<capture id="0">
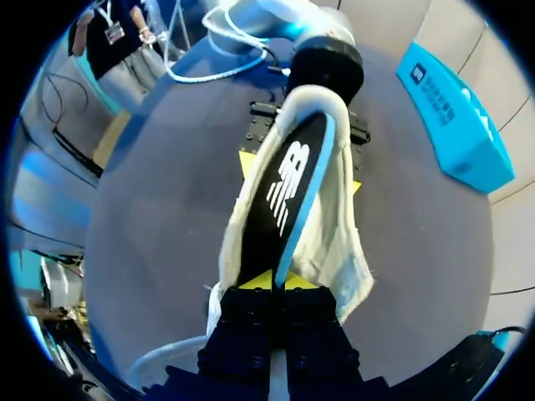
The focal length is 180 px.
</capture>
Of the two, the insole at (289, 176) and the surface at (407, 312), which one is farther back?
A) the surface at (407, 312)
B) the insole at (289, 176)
A)
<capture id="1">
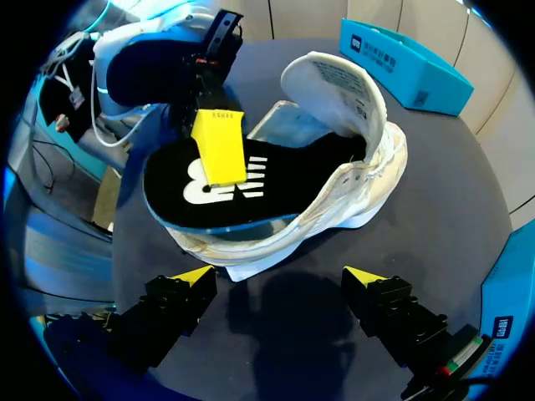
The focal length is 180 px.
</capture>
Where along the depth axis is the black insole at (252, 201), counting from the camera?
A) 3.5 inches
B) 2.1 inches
A)
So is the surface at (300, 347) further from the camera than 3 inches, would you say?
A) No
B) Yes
B)
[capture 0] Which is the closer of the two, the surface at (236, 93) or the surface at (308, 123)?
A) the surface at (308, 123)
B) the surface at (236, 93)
A)
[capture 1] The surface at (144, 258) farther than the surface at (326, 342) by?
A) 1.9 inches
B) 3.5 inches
A)
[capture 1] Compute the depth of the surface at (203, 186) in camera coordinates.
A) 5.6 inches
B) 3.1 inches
B)
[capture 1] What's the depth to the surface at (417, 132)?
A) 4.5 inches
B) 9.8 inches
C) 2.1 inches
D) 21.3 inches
B)
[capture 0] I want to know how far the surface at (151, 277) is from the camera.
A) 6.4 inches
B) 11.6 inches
A)
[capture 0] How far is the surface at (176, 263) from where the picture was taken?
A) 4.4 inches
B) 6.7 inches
B)
